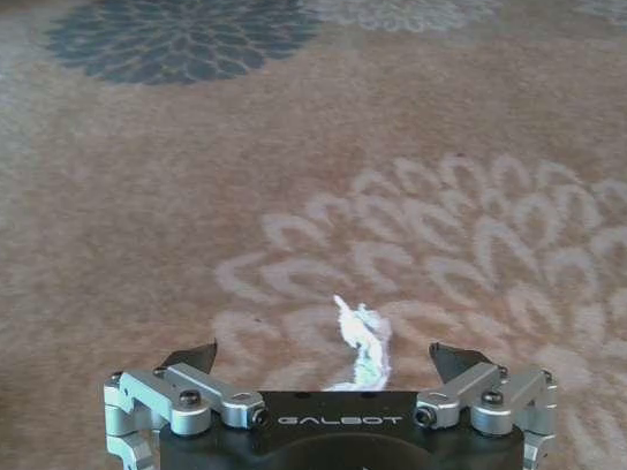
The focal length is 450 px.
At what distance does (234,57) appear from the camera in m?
0.563

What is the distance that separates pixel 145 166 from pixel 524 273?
32.5 cm

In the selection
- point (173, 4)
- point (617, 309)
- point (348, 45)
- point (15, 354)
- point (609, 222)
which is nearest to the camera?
point (15, 354)

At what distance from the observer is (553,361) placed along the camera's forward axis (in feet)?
0.895

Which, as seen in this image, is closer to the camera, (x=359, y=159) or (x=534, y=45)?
(x=359, y=159)

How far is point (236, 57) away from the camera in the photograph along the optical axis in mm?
564

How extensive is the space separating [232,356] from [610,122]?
1.462ft

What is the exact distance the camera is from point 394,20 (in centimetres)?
65.2

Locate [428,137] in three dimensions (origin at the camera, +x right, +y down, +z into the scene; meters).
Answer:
(0.110, -0.094, 0.442)

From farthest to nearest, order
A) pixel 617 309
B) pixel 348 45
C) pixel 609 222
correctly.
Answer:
pixel 348 45
pixel 609 222
pixel 617 309

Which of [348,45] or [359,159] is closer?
[359,159]

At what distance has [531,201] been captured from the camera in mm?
378

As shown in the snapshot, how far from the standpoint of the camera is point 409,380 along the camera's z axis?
262mm

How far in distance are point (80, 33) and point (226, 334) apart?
54.0 centimetres

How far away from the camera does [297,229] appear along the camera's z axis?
349 mm

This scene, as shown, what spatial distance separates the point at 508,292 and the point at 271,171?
0.216m

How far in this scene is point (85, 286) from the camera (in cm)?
30.7

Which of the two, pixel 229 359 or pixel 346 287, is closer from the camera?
pixel 229 359

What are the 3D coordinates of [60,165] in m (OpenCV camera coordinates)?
(-0.230, -0.063, 0.404)

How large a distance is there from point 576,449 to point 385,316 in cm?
12.4

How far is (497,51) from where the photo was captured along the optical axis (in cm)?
58.3

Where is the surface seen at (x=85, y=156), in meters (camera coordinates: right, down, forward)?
(-0.212, -0.073, 0.415)

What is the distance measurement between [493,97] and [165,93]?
361mm
